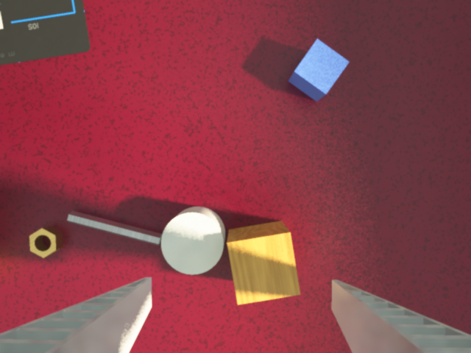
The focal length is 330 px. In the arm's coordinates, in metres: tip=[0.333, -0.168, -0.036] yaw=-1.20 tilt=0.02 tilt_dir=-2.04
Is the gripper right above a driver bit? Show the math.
Driver bit: pixel (115, 227)
Where the gripper would land: (241, 286)
Offset right in the image ≈ -0.078 m
Offset up in the image ≈ 0.026 m
Image right, in the arm's axes = (cos(yaw), sin(yaw)) = (cos(-1.20), sin(-1.20)) = (0.362, -0.932)
Image up, in the arm's axes = (-sin(yaw), cos(yaw)) = (0.932, 0.362)
Move = offset right * image right + offset up * image up = -0.078 * (0.362, -0.932) + 0.026 * (0.932, 0.362) = (-0.004, 0.082) m
Goal = tip + move = (0.333, -0.168) + (-0.004, 0.082) = (0.329, -0.086) m
Length of the move = sqrt((-0.004)^2 + 0.082^2) = 0.082 m
Lined up (within 0.02 m)? 0.082 >= 0.02, so no
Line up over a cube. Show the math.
Cube: pixel (263, 262)
Where the gripper would land: (241, 286)
Offset right in the image ≈ 0.012 m
Offset up in the image ≈ 0.014 m
Image right, in the arm's axes = (cos(yaw), sin(yaw)) = (cos(-1.20), sin(-1.20)) = (0.362, -0.932)
Image up, in the arm's axes = (-sin(yaw), cos(yaw)) = (0.932, 0.362)
Move = offset right * image right + offset up * image up = 0.012 * (0.362, -0.932) + 0.014 * (0.932, 0.362) = (0.017, -0.006) m
Goal = tip + move = (0.333, -0.168) + (0.017, -0.006) = (0.350, -0.174) m
Length of the move = sqrt(0.017^2 + (-0.006)^2) = 0.018 m
Lined up already (within 0.02 m)? 0.018 < 0.02, so yes
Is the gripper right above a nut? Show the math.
Nut: pixel (40, 245)
Where the gripper would land: (241, 286)
Offset right in the image ≈ -0.127 m
Offset up in the image ≈ 0.014 m
Image right, in the arm's axes = (cos(yaw), sin(yaw)) = (cos(-1.20), sin(-1.20)) = (0.362, -0.932)
Image up, in the arm's axes = (-sin(yaw), cos(yaw)) = (0.932, 0.362)
Move = offset right * image right + offset up * image up = -0.127 * (0.362, -0.932) + 0.014 * (0.932, 0.362) = (-0.033, 0.123) m
Goal = tip + move = (0.333, -0.168) + (-0.033, 0.123) = (0.300, -0.045) m
Length of the move = sqrt((-0.033)^2 + 0.123^2) = 0.127 m
Lined up (within 0.02 m)? 0.127 >= 0.02, so no
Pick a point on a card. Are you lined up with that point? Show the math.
Card: pixel (41, 29)
Where the gripper would land: (241, 286)
Offset right in the image ≈ -0.125 m
Offset up in the image ≈ 0.148 m
Image right, in the arm's axes = (cos(yaw), sin(yaw)) = (cos(-1.20), sin(-1.20)) = (0.362, -0.932)
Image up, in the arm's axes = (-sin(yaw), cos(yaw)) = (0.932, 0.362)
Move = offset right * image right + offset up * image up = -0.125 * (0.362, -0.932) + 0.148 * (0.932, 0.362) = (0.093, 0.170) m
Goal = tip + move = (0.333, -0.168) + (0.093, 0.170) = (0.426, 0.002) m
Length of the move = sqrt(0.093^2 + 0.170^2) = 0.194 m
Lined up (within 0.02 m)? 0.194 >= 0.02, so no
